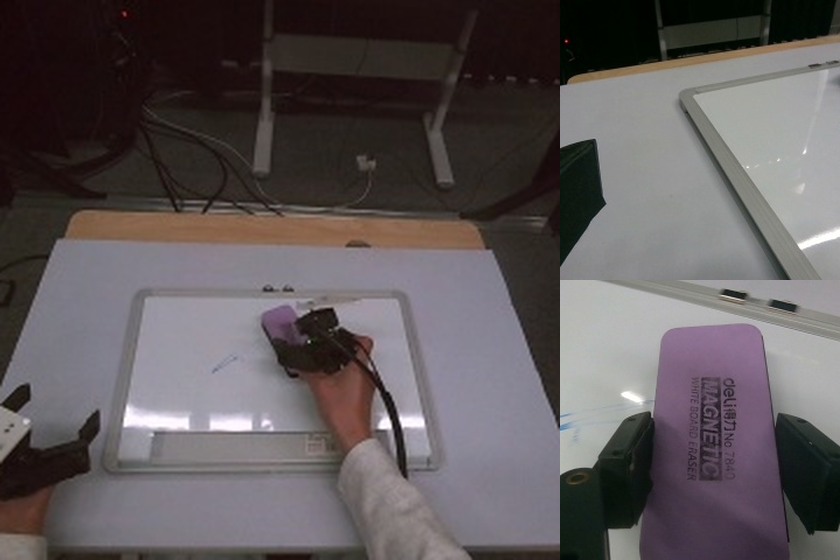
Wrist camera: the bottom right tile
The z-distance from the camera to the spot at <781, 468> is 88 mm.
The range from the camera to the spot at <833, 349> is 151 mm.
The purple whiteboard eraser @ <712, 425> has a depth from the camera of 90 mm.
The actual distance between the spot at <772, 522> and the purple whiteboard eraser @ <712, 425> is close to 36 mm.
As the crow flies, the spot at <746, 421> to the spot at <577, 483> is 57 mm.
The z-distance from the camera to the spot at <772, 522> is 77 mm.
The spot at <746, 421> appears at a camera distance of 90 mm.
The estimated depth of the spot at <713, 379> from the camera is 98 mm.
